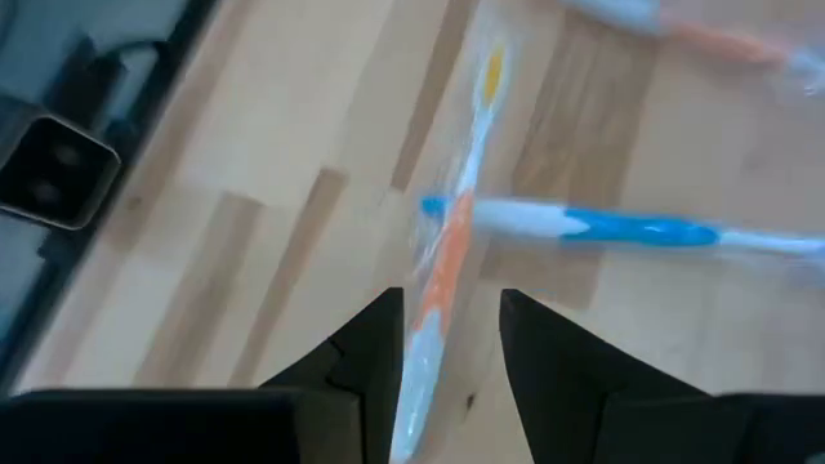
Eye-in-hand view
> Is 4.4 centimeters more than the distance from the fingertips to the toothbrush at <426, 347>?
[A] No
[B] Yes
A
